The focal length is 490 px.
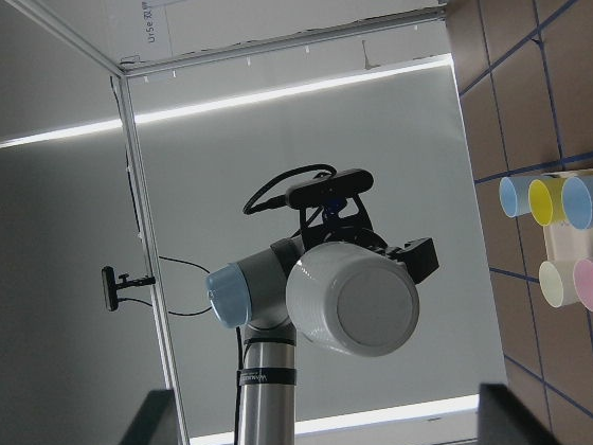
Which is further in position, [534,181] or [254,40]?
[254,40]

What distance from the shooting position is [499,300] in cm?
131.8

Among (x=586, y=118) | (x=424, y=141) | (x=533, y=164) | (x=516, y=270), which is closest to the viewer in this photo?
(x=586, y=118)

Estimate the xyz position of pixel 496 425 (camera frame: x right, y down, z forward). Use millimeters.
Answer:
(54, 55, 135)

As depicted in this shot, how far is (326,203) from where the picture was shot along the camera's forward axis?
505 millimetres

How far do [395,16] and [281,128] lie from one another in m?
0.958

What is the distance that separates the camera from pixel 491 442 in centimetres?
13.7

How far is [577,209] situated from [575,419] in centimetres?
51.9

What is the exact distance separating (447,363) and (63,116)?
2152 millimetres

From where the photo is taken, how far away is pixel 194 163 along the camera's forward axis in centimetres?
229.9

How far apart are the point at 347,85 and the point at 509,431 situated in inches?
86.57

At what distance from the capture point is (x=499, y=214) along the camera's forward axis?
1.214 metres

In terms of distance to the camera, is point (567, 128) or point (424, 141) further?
point (424, 141)

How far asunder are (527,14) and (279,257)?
69.9cm

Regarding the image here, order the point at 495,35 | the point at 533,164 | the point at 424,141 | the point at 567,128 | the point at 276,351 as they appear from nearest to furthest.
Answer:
the point at 276,351, the point at 567,128, the point at 533,164, the point at 495,35, the point at 424,141

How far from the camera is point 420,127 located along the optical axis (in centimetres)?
220.1

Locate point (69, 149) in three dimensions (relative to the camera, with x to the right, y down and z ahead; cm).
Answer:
(-110.4, -35.3, 237.5)

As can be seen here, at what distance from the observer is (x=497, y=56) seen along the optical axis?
3.482 ft

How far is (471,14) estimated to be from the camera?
115.8cm

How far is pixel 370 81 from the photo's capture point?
2204 mm

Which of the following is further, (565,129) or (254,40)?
(254,40)

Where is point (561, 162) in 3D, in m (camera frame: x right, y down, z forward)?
(0.470, -0.106, 0.879)

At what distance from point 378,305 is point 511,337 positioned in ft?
3.493
